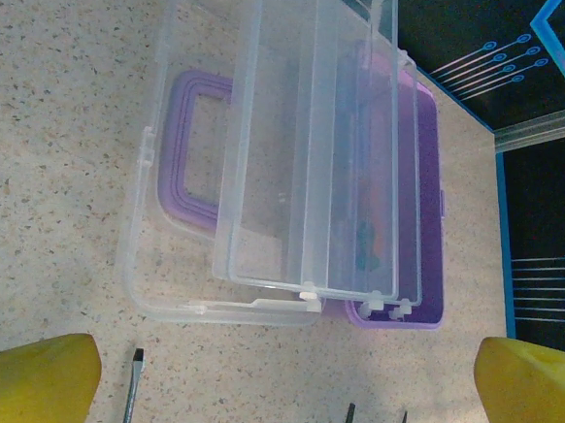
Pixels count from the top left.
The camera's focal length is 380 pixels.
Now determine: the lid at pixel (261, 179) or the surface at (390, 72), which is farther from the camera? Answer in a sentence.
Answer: Of the lid at pixel (261, 179) and the surface at (390, 72), the more remote from the camera is the lid at pixel (261, 179).
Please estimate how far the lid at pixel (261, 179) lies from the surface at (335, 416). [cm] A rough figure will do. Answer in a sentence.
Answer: The surface at (335, 416) lies at a distance from the lid at pixel (261, 179) of about 24 centimetres.
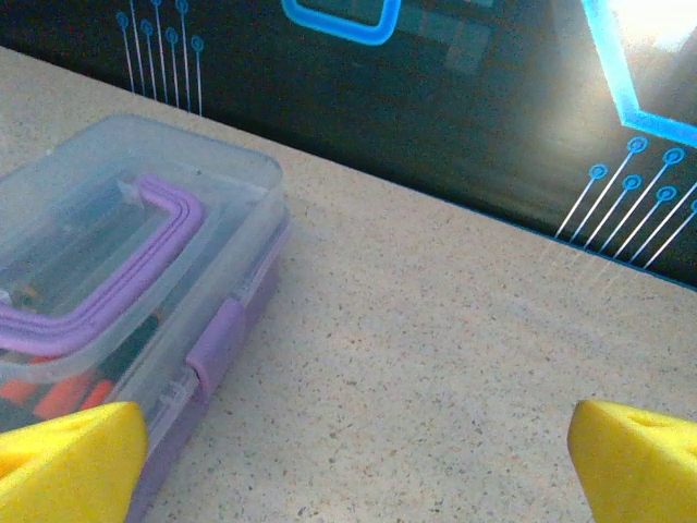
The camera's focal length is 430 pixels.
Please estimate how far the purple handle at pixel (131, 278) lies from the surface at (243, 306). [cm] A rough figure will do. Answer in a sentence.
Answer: The surface at (243, 306) lies at a distance from the purple handle at pixel (131, 278) of about 7 centimetres.
